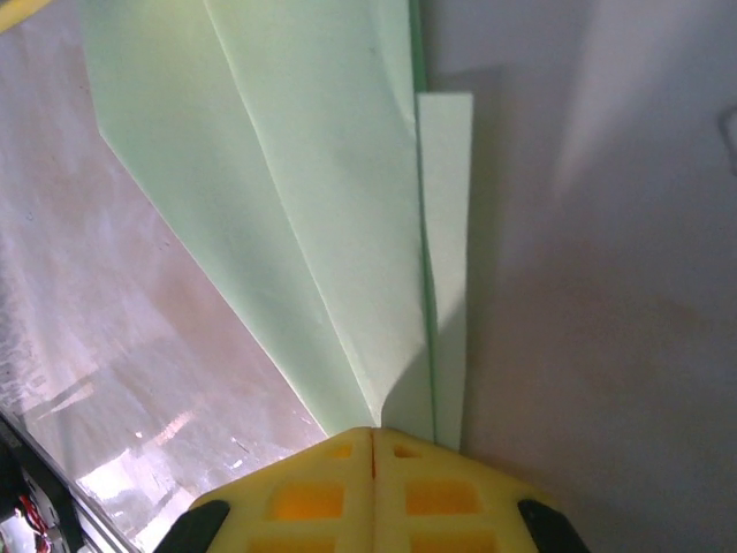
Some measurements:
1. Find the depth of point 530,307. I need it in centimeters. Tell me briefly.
Measured from the camera, point 530,307 is 6.6cm away.
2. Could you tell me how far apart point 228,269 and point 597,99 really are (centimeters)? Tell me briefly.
The Euclidean distance from point 228,269 to point 597,99 measures 8.5cm.
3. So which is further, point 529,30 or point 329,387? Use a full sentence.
In terms of distance to the camera, between point 529,30 and point 329,387 the larger belongs to point 329,387.
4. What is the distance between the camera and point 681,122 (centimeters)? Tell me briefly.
In camera coordinates, point 681,122 has a depth of 4.9cm.
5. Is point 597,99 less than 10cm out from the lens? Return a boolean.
True
